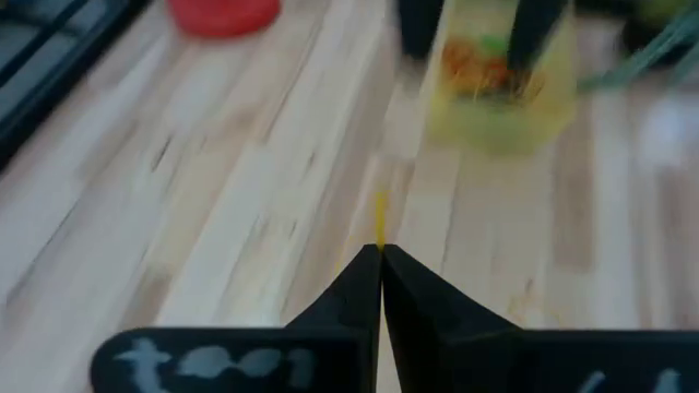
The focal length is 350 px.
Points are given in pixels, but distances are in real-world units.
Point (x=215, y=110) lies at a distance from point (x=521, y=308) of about 36.7 cm.
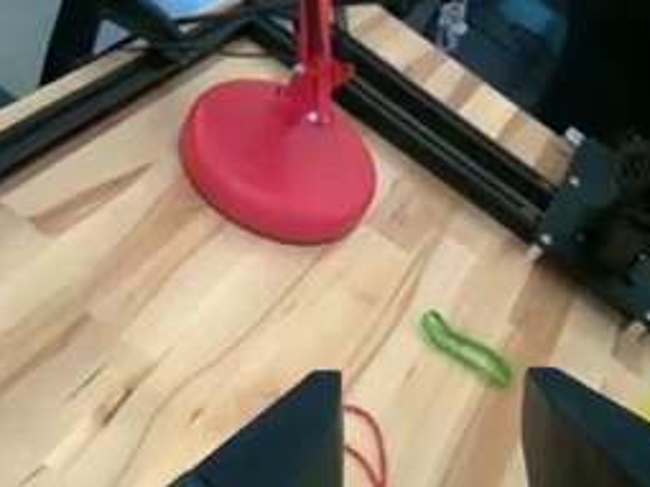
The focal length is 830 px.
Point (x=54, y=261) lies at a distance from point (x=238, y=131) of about 17.1 cm.
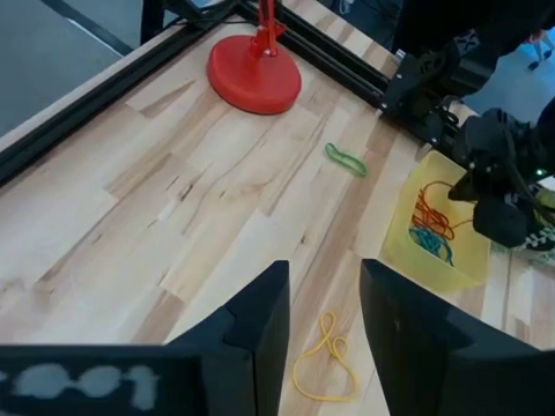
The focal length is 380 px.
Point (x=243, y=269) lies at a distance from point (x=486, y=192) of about 30.7 cm.
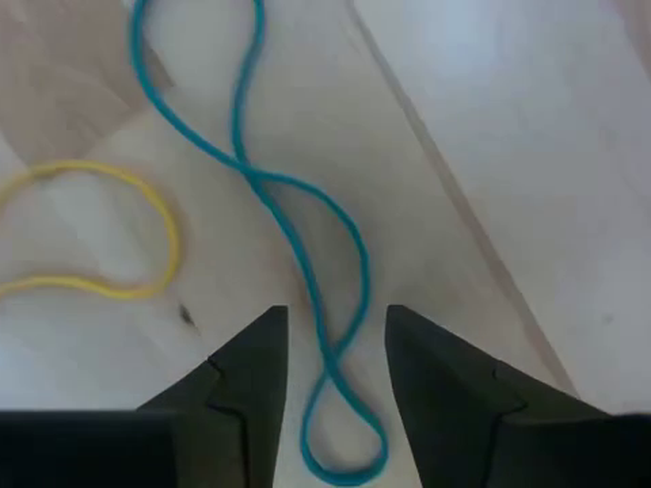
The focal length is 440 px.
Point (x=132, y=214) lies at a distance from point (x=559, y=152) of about 10.6 cm.
